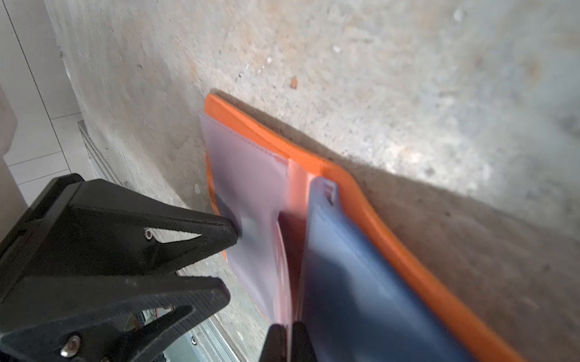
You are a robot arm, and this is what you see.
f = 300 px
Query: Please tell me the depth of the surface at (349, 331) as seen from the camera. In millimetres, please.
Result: approximately 95 millimetres
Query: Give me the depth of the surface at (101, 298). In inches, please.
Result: approximately 4.3 inches
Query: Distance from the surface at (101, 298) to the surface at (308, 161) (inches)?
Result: approximately 3.5 inches
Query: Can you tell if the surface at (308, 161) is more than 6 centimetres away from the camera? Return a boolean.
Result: true
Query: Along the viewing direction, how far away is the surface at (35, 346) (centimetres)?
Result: approximately 10.6 centimetres
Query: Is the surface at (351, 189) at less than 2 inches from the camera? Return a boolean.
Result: false
